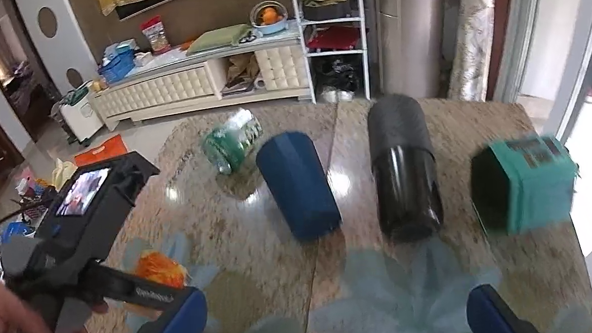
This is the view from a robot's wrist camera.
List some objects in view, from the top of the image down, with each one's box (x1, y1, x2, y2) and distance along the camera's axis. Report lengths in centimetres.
fruit basket: [249, 1, 288, 35]; 143.5 cm
blue plastic basket: [98, 50, 135, 84]; 160.3 cm
black cylindrical bottle: [368, 95, 443, 242]; 28.6 cm
green transparent bottle: [202, 109, 263, 175]; 38.8 cm
dark blue cup: [256, 132, 342, 242]; 32.9 cm
green plastic container: [471, 136, 578, 234]; 24.5 cm
orange crumpled wrapper: [126, 251, 189, 319]; 22.8 cm

